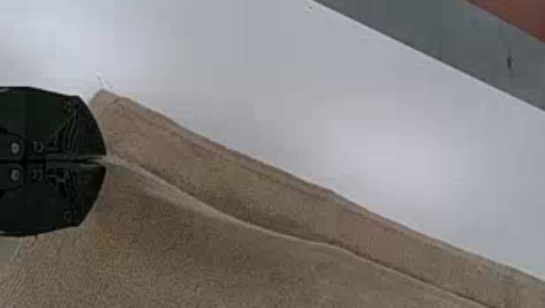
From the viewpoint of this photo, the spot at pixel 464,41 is 75.7in away.
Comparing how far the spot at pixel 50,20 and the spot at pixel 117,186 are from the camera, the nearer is the spot at pixel 117,186.
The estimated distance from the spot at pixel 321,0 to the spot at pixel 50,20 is 59.6in.
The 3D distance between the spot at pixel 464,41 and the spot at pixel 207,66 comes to 75.6in.
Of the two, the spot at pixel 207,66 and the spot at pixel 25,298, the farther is the spot at pixel 207,66.
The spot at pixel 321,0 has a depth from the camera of 65.0in.
